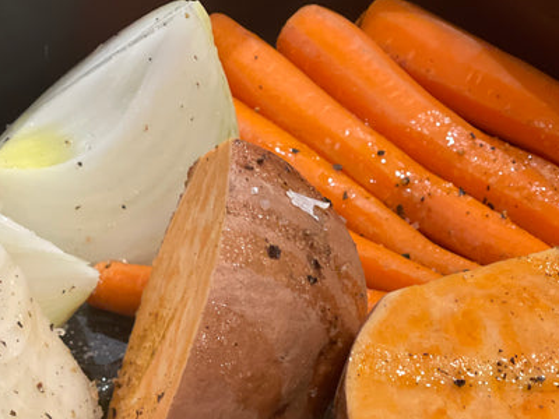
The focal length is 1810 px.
Which is closer: the onion wedge located at (x=115, y=140), the halved sweet potato located at (x=234, y=333)? Reply in plain English. -> Looking at the onion wedge located at (x=115, y=140) and the halved sweet potato located at (x=234, y=333), the camera sits closer to the halved sweet potato.
Where along the depth axis is the orange carrot located at (x=362, y=150), counting from the camera? (in mm) Reply in plain English. -> Relative to the camera, the orange carrot located at (x=362, y=150) sits at a depth of 490mm.
